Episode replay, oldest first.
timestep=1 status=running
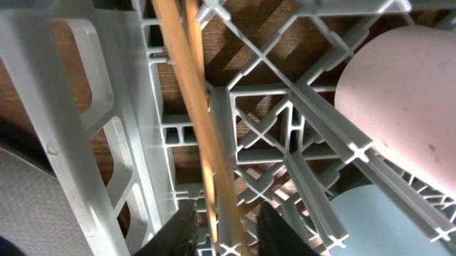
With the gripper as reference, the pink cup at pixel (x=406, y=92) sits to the right.
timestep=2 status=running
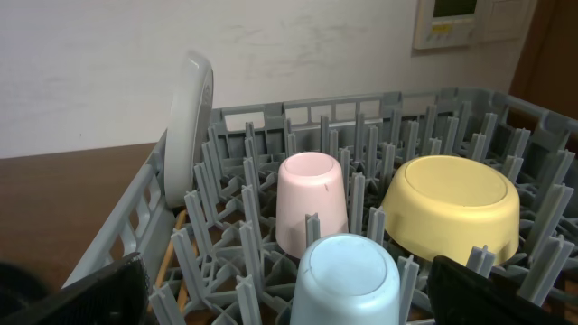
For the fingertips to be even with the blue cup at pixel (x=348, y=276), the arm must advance 0.05 m.
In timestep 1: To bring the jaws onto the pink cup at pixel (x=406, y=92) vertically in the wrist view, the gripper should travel 0.04 m up.
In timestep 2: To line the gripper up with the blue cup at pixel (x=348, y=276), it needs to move 0.03 m right.
